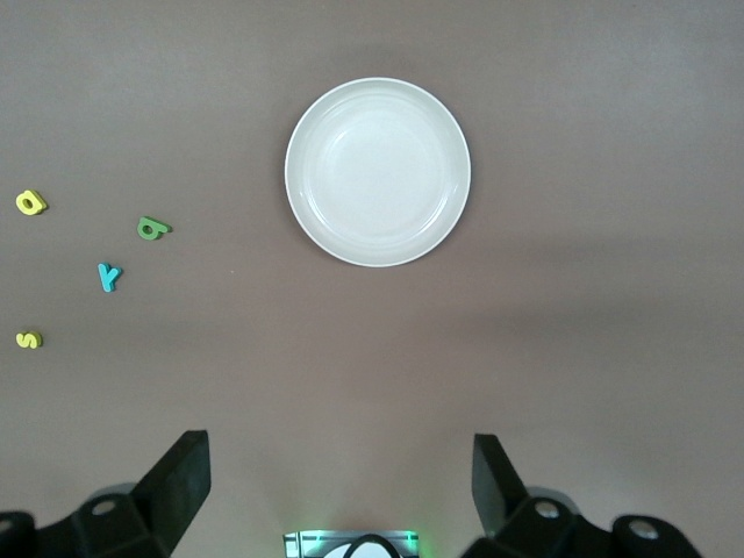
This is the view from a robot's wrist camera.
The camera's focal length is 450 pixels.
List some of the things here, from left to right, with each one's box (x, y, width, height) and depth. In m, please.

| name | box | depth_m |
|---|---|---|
| yellow letter | [16, 189, 32, 27] | 0.511 |
| yellow letter | [16, 331, 27, 18] | 0.554 |
| white plate | [285, 78, 186, 189] | 0.497 |

